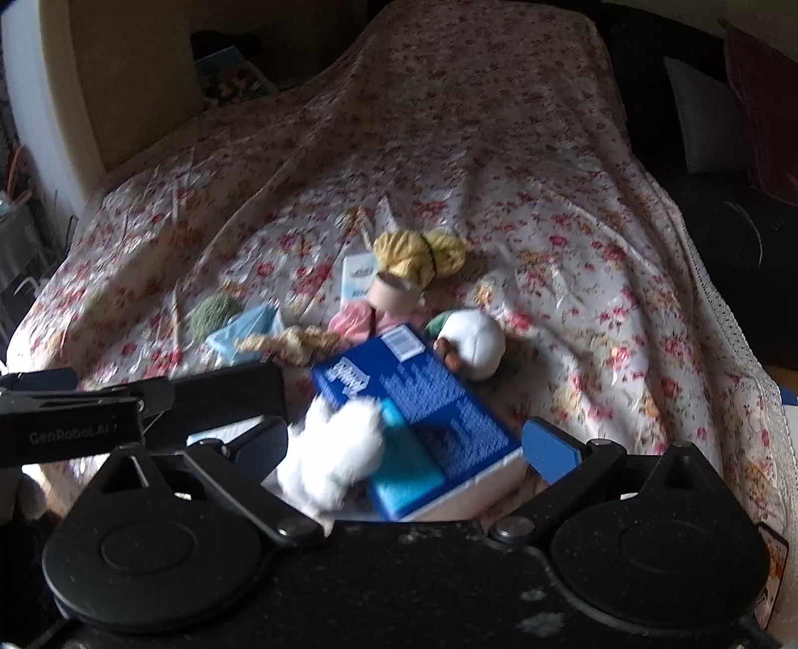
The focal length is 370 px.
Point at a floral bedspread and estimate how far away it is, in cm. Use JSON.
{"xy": [478, 120], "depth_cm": 72.0}
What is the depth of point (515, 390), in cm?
31.4
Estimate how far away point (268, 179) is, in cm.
57.1
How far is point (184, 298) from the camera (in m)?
0.427
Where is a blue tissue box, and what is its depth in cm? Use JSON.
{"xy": [450, 461], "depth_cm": 21.2}
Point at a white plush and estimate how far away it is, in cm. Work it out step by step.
Position in the image: (472, 332)
Opposite edges: (456, 311), (495, 371)
Size in pixels = √((495 − 456)² + (371 − 311)²) = 72 px
True size ≈ 5.7 cm
Depth = focal length × true size / size in pixels = 370 × 5.7 / 72 = 29.3 cm
